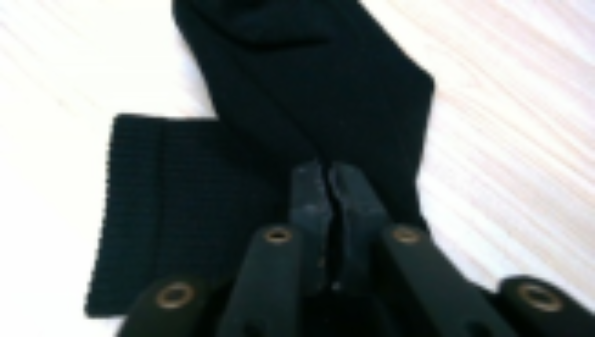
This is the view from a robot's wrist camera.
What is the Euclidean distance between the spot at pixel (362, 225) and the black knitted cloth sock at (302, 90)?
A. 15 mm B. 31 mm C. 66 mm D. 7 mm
C
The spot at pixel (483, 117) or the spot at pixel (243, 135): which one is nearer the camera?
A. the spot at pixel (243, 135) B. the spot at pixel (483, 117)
A
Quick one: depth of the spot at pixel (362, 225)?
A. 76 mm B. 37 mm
A
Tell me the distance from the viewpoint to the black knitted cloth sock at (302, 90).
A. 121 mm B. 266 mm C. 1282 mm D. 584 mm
A
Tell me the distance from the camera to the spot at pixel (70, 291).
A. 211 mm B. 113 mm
B
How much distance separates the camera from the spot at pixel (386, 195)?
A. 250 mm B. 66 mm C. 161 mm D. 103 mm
D
